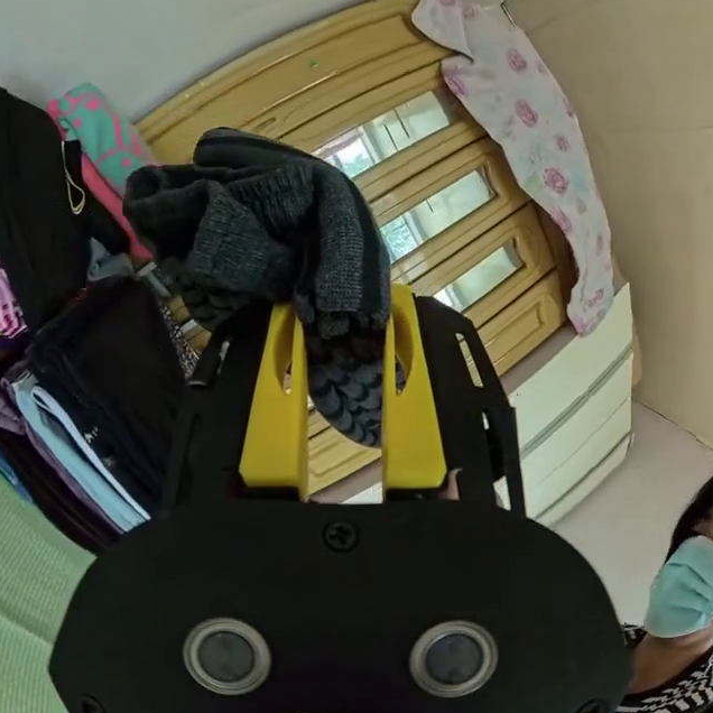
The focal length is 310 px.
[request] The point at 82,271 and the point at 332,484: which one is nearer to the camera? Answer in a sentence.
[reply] The point at 82,271 is closer to the camera.
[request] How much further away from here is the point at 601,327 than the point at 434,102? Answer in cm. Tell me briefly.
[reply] Estimated 60.1 cm.
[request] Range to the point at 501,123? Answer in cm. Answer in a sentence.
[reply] It's about 88.5 cm away.
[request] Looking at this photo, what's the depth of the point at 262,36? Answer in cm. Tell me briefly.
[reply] Looks like 64.3 cm.
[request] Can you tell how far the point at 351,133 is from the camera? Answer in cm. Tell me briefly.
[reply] Depth: 89.9 cm.
